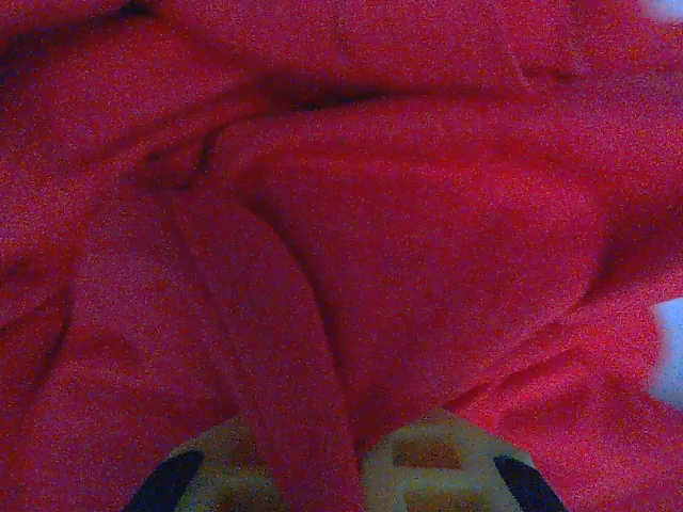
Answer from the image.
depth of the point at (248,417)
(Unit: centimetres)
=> Close to 7.2 cm.
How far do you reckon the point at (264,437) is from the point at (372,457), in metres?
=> Estimated: 0.019 m.
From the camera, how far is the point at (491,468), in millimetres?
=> I'd estimate 59 mm.
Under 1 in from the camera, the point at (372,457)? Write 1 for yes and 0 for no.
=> 0
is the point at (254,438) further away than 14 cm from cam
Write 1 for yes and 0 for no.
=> 0
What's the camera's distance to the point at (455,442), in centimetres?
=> 6.7 cm.
